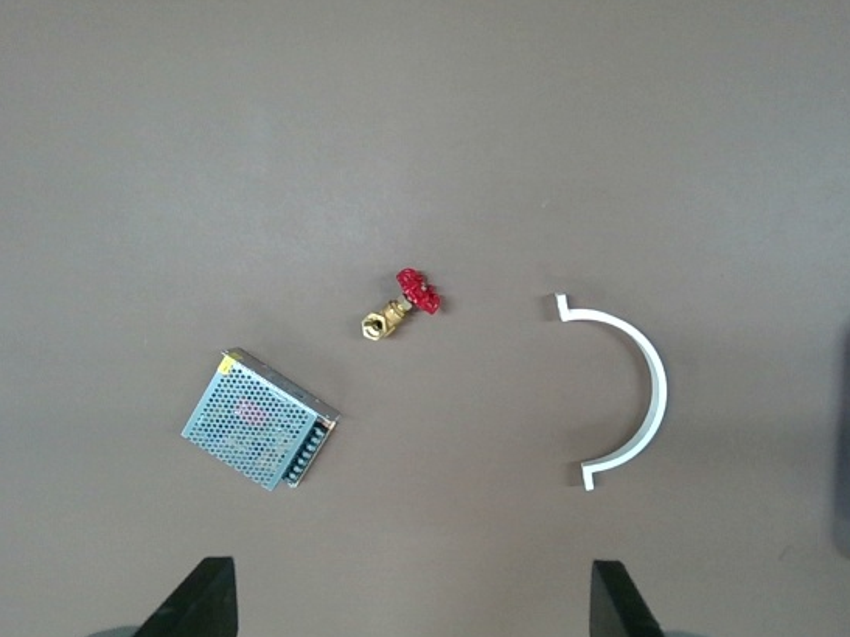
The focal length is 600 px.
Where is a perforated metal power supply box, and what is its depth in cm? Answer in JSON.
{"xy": [254, 420], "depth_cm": 60.5}
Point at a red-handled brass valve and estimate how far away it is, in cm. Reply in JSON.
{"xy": [420, 295], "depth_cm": 56.7}
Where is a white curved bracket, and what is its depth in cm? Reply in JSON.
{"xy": [617, 459], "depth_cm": 59.8}
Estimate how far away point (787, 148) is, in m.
0.562
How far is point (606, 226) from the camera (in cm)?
58.4
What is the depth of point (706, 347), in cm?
59.7
